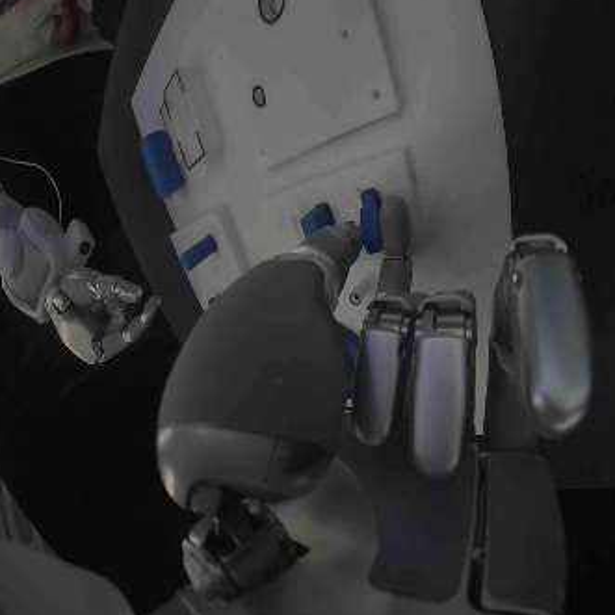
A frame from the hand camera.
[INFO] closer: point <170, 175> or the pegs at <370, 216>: pegs at <370, 216>
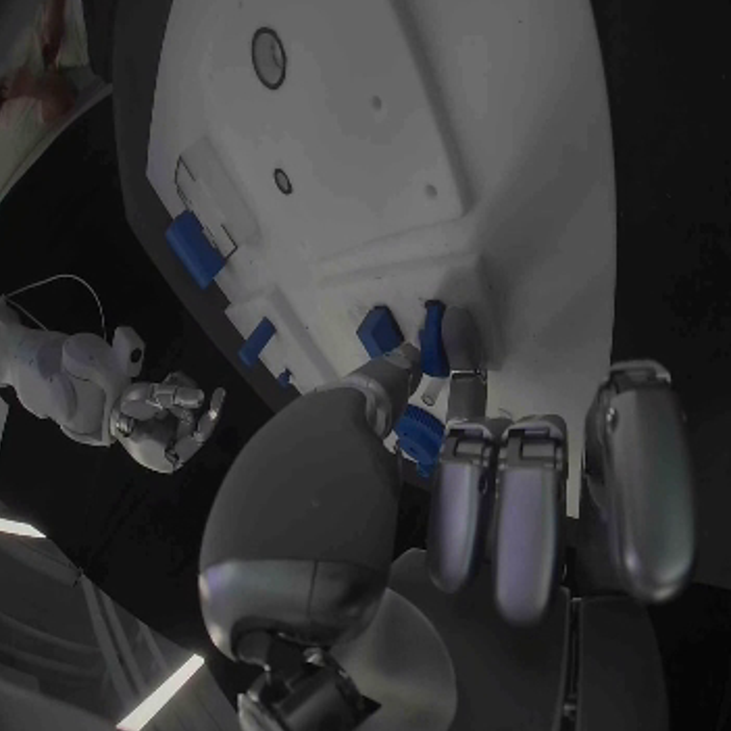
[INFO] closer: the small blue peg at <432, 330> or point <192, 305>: small blue peg at <432, 330>
